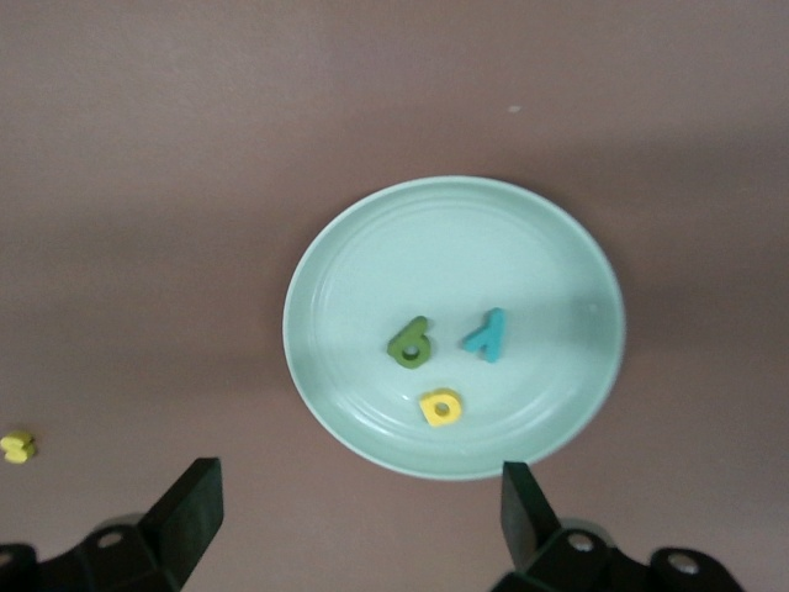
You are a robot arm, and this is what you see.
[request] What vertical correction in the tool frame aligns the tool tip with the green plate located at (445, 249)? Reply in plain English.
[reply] Just 74mm up.
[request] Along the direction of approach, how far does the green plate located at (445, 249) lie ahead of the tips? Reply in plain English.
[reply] About 124mm.
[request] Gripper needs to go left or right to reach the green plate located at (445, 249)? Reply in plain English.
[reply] right
